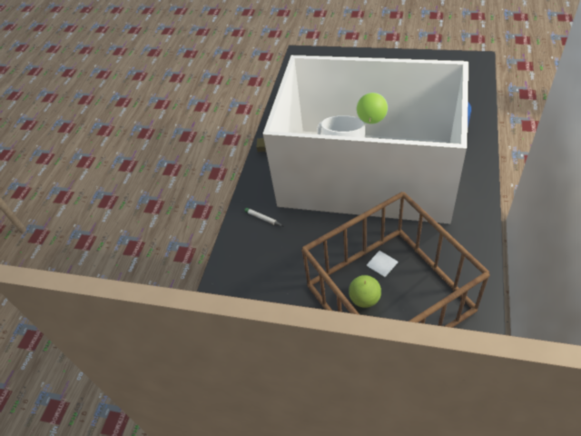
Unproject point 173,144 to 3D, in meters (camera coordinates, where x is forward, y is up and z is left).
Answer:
(2.481, 0.346, 0.553)

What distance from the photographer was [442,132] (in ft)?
4.075

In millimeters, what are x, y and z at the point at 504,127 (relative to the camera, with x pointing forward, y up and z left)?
(2317, 399, -945)

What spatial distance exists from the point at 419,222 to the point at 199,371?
54.8 cm

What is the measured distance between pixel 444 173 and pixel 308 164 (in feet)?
0.873

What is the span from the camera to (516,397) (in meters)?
0.486

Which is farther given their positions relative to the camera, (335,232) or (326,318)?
(335,232)

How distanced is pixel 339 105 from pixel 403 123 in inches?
6.25

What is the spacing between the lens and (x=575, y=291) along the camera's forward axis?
1134 millimetres

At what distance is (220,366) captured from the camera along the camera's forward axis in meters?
0.591

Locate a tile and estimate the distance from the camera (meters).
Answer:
[382,263], 1.062 meters

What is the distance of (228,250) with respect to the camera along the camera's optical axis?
1128 mm

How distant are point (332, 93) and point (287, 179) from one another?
26.0 cm

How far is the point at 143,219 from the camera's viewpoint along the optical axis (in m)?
2.204

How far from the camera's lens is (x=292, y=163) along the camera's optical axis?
1069mm

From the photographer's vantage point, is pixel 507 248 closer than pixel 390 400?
No

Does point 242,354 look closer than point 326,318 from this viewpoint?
No

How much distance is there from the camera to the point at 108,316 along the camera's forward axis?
54.7cm
